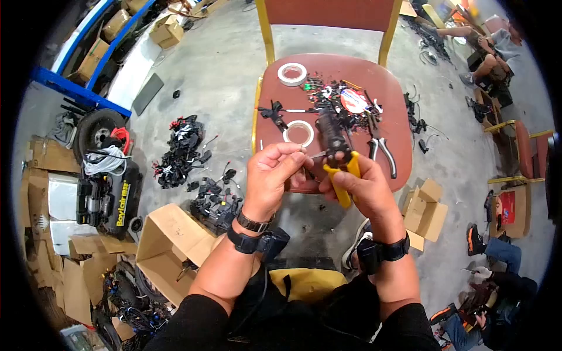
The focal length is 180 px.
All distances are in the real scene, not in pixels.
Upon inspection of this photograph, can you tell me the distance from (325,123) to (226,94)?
30.34 inches

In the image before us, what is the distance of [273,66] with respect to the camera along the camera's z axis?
1.374ft

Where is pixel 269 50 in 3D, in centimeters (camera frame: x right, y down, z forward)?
(-5.0, -39.4, 45.1)

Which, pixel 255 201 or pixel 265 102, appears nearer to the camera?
pixel 255 201

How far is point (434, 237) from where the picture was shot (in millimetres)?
620

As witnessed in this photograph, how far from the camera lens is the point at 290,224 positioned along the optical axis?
0.820 metres

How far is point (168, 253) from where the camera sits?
772 mm

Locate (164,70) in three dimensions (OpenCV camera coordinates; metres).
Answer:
(-0.970, -0.862, 0.996)

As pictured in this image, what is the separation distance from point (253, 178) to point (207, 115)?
842mm

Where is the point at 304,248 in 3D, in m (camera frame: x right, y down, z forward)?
(0.090, 0.330, 0.799)

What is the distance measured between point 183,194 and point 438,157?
1472 mm

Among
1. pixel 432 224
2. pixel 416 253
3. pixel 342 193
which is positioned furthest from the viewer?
pixel 416 253

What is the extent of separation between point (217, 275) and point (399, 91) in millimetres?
599

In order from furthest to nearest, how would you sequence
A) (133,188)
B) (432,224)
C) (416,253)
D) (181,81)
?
(181,81), (133,188), (416,253), (432,224)

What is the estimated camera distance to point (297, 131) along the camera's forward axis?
384 millimetres

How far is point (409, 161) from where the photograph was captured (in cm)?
35.8

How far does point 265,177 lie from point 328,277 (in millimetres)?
456

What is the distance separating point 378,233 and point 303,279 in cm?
35.2

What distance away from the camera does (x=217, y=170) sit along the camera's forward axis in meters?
0.869

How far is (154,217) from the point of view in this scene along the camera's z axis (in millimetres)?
586

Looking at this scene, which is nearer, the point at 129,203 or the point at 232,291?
the point at 232,291

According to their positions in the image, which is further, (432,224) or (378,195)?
(432,224)

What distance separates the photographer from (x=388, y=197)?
0.793ft
